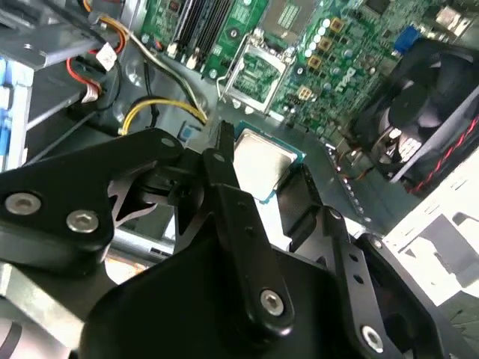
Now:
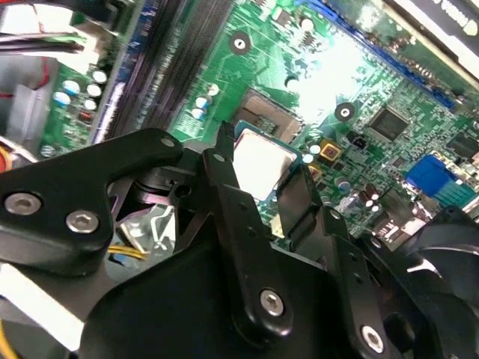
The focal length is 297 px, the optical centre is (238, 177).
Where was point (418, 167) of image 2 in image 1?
[402, 38]
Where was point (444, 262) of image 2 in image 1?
[414, 75]
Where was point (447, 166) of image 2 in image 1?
[424, 34]
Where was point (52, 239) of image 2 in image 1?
on the gripper
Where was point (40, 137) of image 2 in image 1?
[140, 29]
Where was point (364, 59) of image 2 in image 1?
out of view
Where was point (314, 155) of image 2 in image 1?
[326, 31]
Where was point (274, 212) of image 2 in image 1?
[299, 83]
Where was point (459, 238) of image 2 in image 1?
[423, 55]
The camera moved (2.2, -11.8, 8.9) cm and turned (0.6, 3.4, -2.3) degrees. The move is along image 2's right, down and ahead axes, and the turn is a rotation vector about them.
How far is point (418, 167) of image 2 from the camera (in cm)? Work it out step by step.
Same point in image 1: (402, 38)
Lens distortion: small
Corrected for the turn = (402, 38) rotated by (-0.6, -3.4, 2.3) degrees = (384, 52)
Parallax in y = 52 - 167 = -115 px
Pixels from centre = 52 - 177 = -125 px
Depth = (focal length * move down - pixels from centre * move ahead) / parallax = (297 * (-11.8) - (-125) * 8.9) / (-115) = (-3504.6 - (-1112.5)) / (-115) = -2392.1 / (-115) = 20.8 cm
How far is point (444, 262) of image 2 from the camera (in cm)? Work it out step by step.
Same point in image 1: (414, 75)
Lens distortion: small
Corrected for the turn = (414, 75) rotated by (-0.6, -3.4, 2.3) degrees = (394, 88)
Parallax in y = 88 - 262 = -174 px
Pixels from centre = 88 - 177 = -89 px
Depth = (focal length * move down - pixels from centre * move ahead) / parallax = (297 * (-11.8) - (-89) * 8.9) / (-174) = (-3504.6 - (-792.1)) / (-174) = -2712.5 / (-174) = 15.6 cm
